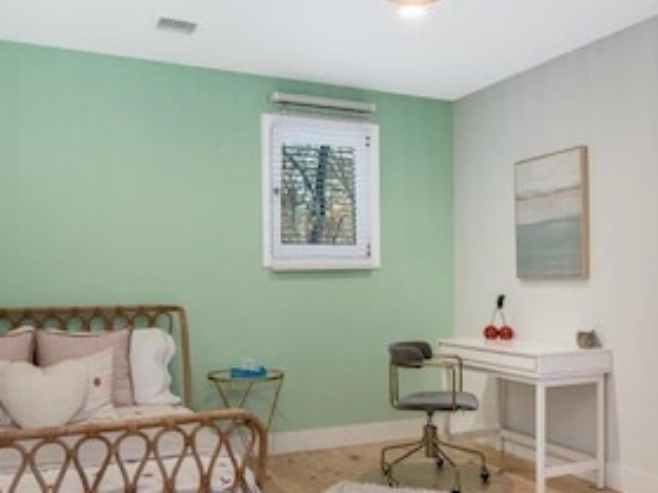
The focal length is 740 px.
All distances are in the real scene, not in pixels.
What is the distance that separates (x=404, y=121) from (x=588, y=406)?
2247mm

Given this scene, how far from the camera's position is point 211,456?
2.52m

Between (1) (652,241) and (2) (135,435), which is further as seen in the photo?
(1) (652,241)

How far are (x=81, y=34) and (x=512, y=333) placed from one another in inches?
115

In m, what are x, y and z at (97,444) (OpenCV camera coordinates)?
(-0.82, 0.71, 2.71)

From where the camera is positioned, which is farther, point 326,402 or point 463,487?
point 326,402

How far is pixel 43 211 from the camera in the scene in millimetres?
4089

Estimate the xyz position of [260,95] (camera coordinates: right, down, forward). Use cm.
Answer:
(-41, -93, 461)

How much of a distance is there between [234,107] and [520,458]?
274 cm

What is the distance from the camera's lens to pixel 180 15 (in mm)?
3616

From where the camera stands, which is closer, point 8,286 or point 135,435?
point 135,435

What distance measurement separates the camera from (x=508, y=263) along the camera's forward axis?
180 inches

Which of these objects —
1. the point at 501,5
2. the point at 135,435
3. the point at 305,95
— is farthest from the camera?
the point at 305,95

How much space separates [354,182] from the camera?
16.0ft

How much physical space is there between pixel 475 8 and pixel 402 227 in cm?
185

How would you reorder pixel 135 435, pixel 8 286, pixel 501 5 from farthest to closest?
pixel 8 286
pixel 501 5
pixel 135 435

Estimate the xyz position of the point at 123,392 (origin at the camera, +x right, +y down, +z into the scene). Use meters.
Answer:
(-1.00, 0.72, 3.72)

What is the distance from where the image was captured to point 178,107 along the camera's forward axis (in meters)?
4.40

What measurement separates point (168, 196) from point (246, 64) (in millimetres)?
904

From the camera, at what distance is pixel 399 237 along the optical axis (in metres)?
4.97

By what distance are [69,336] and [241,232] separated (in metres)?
1.20

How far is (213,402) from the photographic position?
4409 millimetres

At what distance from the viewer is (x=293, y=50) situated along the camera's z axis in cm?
415
